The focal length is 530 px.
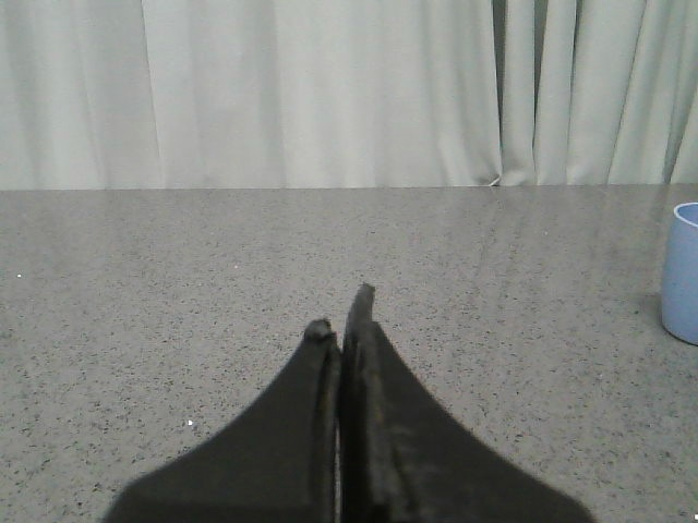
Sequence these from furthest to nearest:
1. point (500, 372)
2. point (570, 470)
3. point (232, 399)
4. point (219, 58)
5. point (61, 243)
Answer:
point (219, 58), point (61, 243), point (500, 372), point (232, 399), point (570, 470)

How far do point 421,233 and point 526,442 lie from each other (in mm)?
352

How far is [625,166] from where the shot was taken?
2.845 feet

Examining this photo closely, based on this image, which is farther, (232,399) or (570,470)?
(232,399)

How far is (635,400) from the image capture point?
15.21 inches

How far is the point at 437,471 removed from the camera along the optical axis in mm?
66

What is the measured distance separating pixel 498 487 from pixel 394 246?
572mm

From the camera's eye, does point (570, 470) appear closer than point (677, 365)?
Yes

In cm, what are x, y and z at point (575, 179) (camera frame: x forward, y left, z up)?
(86.9, -36.4, 9.4)

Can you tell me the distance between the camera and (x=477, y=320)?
0.482 metres

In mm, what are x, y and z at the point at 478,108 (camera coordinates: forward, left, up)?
(803, -192, 193)

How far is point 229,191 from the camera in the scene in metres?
0.821

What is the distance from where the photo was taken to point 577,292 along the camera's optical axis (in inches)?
21.00

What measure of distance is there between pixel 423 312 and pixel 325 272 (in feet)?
0.406

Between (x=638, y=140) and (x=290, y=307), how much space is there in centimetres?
66.4

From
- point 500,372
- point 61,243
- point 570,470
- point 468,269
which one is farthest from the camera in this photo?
point 61,243

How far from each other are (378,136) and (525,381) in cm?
49.8

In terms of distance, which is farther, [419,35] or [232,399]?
[419,35]

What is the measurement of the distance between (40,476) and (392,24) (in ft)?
2.163

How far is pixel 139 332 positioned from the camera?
18.16 inches

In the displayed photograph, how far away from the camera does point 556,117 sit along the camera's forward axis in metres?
0.824

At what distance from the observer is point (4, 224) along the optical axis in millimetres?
682

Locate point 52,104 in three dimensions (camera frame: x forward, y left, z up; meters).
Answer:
(0.763, 0.420, 0.189)
